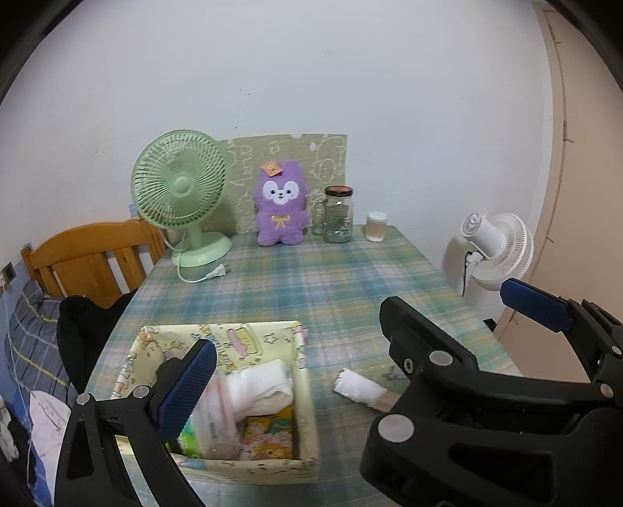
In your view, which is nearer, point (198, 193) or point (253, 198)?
point (198, 193)

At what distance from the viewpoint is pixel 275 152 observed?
0.586 m

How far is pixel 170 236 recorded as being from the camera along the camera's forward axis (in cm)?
65.2

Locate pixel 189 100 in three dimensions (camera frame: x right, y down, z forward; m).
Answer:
(-0.337, -0.465, 0.454)

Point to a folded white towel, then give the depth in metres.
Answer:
(265, 390), 0.210 metres

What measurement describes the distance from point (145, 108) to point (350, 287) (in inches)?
29.01

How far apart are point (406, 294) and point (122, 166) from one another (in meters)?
0.842

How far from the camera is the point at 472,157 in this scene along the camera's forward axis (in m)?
0.647

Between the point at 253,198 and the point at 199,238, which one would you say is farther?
the point at 253,198

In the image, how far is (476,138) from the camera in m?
0.607

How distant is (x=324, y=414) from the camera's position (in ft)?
0.820

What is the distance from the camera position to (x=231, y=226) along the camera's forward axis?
2.219ft

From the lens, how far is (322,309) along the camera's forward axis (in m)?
0.412

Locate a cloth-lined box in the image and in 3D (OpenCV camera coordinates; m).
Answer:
(303,375), at (-0.009, 0.089, 0.195)

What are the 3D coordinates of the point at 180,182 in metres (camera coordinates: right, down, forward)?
(-0.260, -0.176, 0.392)

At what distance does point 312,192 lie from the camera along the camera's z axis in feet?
2.173

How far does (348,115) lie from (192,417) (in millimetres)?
713

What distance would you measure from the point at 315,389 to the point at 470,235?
0.651 metres

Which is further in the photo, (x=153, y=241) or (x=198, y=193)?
(x=153, y=241)
